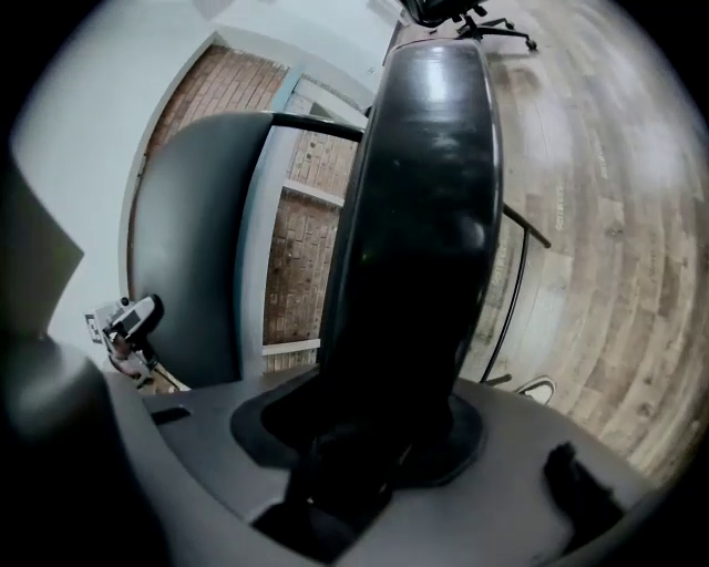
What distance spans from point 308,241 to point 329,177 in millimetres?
521

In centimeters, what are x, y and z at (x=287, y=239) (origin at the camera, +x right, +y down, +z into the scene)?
(-48.3, -29.2, 109.4)

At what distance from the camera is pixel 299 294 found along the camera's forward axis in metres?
1.236

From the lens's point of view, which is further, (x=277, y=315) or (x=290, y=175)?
(x=277, y=315)

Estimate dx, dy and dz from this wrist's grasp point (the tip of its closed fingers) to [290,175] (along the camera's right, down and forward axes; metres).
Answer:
(-0.440, -0.772, 0.869)

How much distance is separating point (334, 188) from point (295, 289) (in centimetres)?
82.6

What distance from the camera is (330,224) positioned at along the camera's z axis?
1252 millimetres

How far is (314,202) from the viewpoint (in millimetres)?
1136

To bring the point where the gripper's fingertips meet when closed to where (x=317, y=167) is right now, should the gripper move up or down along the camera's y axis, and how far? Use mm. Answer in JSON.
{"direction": "up", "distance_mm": 889}

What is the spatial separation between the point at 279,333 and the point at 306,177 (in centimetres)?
118.0

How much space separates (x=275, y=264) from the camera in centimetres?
108.2

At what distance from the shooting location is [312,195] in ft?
3.616

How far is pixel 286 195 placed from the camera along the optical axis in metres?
1.007

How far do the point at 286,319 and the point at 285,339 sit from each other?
176 millimetres

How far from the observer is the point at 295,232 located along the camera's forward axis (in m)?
1.112

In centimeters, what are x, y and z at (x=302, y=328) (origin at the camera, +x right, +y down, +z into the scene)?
(-44.5, 38.6, 131.5)

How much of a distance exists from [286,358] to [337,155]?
1.663 m

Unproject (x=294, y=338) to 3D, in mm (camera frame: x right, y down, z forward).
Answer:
(-515, 466, 1284)

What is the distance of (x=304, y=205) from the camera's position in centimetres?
109.9

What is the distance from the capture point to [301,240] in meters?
1.155

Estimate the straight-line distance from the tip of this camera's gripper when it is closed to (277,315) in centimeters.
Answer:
123.0

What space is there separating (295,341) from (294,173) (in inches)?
50.46
